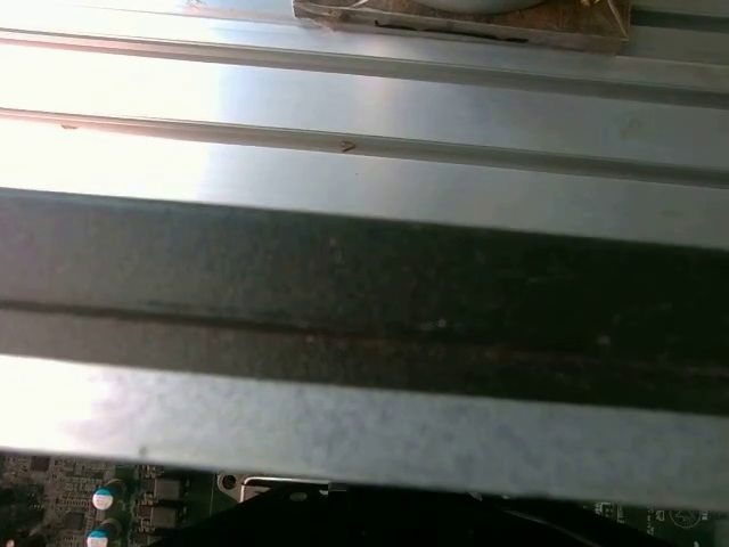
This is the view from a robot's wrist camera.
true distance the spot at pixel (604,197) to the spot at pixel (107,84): 10 inches
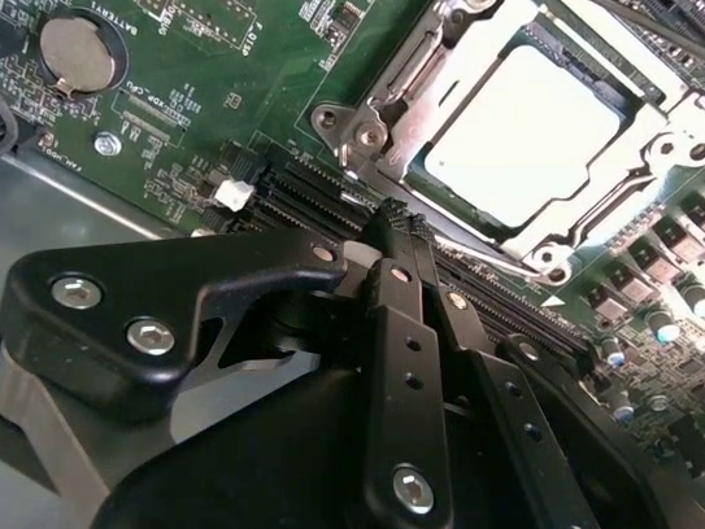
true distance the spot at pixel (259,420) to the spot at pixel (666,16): 5 inches
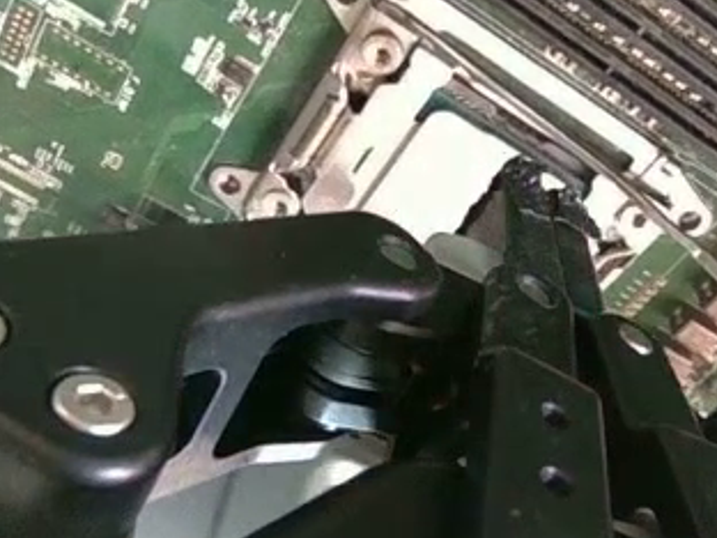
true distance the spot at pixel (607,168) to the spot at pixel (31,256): 6 inches
